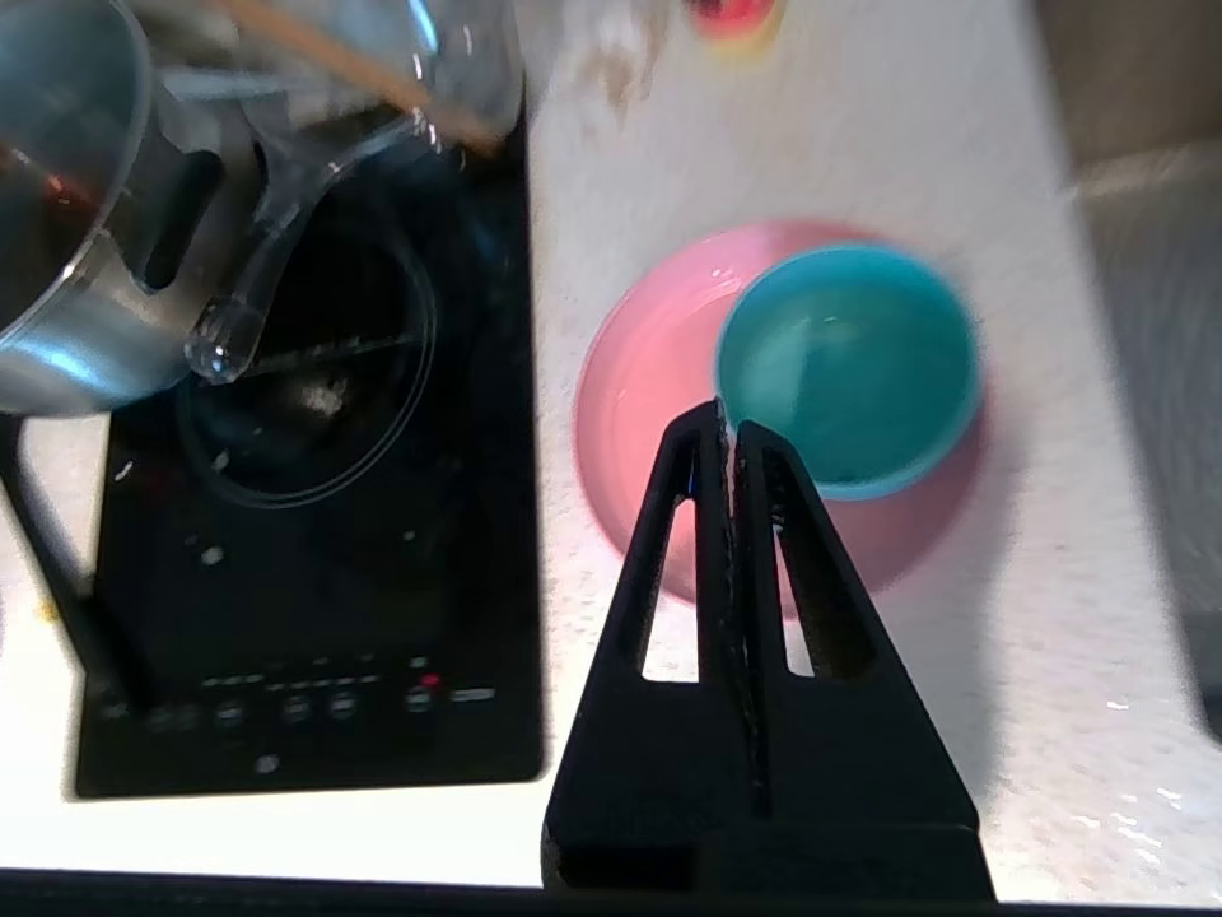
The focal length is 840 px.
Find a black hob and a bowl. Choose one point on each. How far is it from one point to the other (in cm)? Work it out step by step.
Black hob: pixel (307, 535), depth ~ 47.4 cm
Bowl: pixel (848, 369), depth ~ 39.5 cm
Offset in the image plane ~ 30.0 cm
Depth offset = 47.4 - 39.5 = 7.9 cm
Distance = sqrt(offset in the image plane**2 + depth offset**2) = sqrt(30.0**2 + 7.9**2) = 31.0 cm
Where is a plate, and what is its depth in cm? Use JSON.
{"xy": [639, 422], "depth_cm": 43.1}
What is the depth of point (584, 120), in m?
0.495
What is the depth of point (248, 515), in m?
0.489
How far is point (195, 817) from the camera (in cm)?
45.3
